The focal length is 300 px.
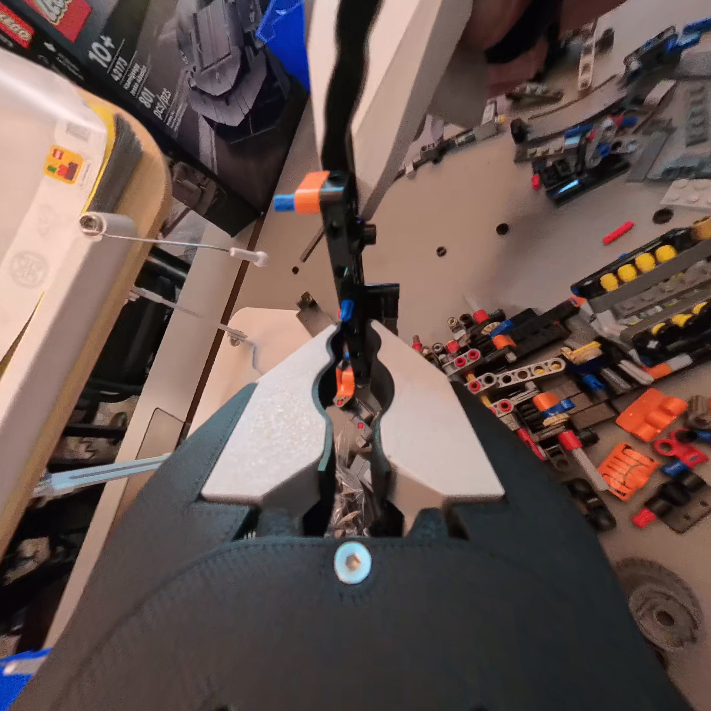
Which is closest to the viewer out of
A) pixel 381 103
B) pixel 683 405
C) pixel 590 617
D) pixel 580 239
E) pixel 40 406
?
pixel 590 617

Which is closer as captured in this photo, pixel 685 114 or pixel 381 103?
pixel 381 103

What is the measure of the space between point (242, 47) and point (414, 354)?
0.48m

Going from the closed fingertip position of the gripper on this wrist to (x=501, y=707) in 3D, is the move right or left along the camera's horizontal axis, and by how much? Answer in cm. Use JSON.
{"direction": "right", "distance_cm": 1.8}

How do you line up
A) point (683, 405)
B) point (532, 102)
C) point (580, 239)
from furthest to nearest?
point (532, 102)
point (580, 239)
point (683, 405)

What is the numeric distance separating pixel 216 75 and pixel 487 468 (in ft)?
1.61

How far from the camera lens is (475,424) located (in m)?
0.08

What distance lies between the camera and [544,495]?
6.3 centimetres

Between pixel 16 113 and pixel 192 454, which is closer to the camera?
pixel 192 454

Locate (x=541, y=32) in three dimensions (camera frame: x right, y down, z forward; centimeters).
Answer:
(6.9, -12.0, 11.1)

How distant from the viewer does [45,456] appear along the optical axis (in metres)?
0.18

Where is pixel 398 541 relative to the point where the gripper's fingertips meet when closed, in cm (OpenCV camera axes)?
(0.7, 4.8, -10.0)

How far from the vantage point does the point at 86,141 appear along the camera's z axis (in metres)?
0.16

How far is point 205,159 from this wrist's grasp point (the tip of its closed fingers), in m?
0.35

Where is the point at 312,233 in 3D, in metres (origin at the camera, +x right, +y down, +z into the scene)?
(-0.050, -0.141, 0.346)

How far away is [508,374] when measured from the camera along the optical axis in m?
0.16

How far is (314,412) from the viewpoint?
0.274 feet

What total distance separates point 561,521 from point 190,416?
0.41m

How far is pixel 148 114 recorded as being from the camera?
0.30 m

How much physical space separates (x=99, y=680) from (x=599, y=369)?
0.19 meters

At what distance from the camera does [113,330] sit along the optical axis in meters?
1.01

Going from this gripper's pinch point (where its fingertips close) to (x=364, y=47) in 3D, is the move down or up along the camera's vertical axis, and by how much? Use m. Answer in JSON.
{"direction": "up", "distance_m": 0.098}

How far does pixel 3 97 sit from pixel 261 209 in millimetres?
281

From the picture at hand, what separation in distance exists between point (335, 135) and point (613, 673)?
0.15 m

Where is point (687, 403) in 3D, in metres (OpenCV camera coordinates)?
(0.156, 0.023, 0.141)

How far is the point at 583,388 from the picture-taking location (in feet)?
0.52
